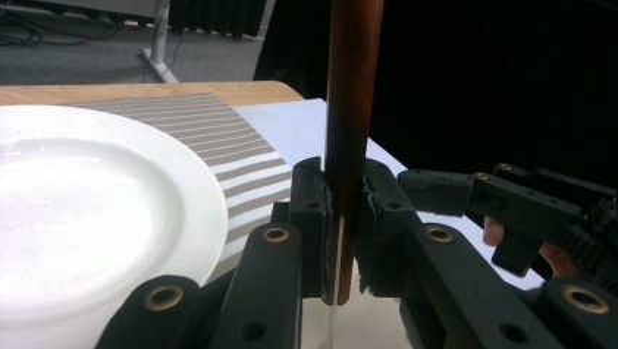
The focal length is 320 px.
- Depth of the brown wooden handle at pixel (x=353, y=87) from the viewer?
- Approx. 7.7 centimeters
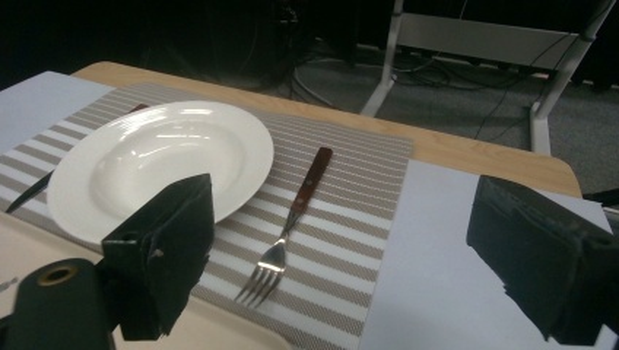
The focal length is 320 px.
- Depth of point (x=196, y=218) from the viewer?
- Approx. 8.1 centimeters
